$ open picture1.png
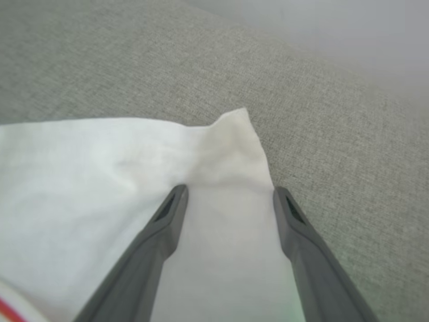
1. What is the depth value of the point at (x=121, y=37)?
0.159 m
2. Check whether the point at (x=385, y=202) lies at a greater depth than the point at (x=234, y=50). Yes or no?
no
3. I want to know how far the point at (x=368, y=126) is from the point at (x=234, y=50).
0.109 m
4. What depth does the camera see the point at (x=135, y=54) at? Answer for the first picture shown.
0.153 m
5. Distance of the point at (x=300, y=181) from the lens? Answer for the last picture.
0.121 m
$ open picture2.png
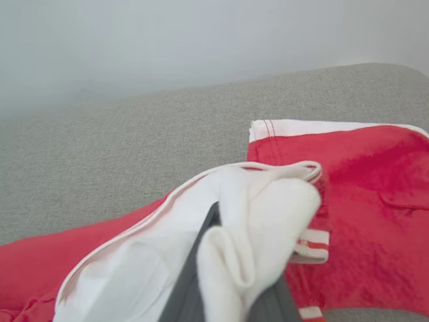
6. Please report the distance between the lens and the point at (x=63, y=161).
0.334 m
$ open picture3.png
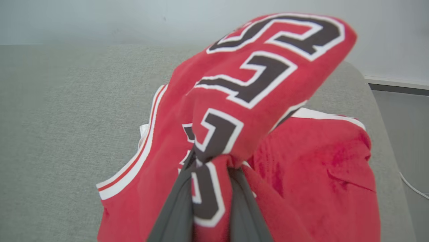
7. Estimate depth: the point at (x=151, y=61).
0.298 m
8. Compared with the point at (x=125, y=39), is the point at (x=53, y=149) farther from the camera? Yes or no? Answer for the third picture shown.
no
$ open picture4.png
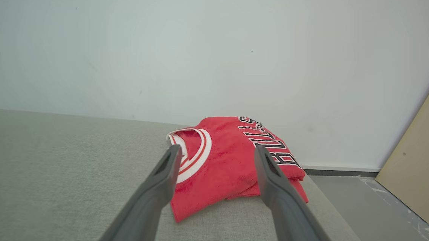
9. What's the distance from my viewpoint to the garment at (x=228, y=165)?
0.273 m
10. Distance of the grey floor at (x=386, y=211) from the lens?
0.831 m
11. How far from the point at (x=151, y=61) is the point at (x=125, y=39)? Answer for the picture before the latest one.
0.417 m
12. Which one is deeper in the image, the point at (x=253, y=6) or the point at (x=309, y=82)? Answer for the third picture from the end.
the point at (x=253, y=6)
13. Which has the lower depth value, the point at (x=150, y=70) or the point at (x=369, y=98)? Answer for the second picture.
the point at (x=369, y=98)
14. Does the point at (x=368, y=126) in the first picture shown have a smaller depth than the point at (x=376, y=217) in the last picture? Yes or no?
yes
